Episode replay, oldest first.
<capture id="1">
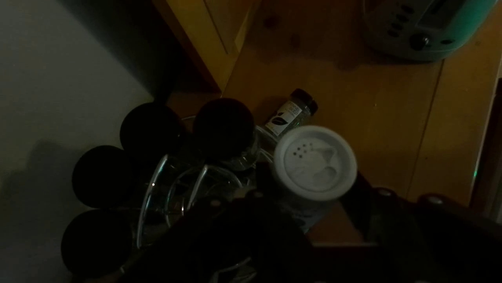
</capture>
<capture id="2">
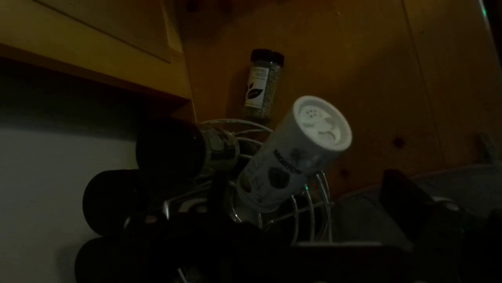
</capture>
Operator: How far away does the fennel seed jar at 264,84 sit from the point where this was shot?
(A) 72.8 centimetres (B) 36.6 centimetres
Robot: B
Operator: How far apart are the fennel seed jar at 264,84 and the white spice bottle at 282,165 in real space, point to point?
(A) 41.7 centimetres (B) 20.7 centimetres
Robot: B
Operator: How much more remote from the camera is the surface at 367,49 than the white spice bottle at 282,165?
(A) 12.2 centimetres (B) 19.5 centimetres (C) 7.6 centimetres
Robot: B
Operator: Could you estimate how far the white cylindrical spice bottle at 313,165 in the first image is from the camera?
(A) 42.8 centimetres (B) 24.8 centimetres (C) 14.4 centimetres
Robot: C
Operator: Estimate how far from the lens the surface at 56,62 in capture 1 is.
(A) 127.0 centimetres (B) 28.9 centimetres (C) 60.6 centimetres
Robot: B
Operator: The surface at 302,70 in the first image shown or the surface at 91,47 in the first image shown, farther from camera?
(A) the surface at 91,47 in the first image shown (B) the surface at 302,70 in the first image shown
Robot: B
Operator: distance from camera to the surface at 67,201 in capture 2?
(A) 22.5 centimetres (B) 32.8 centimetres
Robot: B
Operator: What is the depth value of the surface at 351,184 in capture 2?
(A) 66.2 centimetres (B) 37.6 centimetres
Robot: B
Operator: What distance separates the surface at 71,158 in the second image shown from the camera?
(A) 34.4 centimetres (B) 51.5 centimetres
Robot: A
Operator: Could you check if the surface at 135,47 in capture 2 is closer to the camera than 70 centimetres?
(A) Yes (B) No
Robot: A
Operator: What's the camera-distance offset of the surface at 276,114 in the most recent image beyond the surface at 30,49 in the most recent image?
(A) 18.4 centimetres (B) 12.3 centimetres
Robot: A
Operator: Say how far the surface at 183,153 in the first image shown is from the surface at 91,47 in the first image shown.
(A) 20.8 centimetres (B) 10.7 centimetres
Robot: A
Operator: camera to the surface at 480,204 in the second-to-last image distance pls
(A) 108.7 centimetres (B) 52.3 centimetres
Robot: B
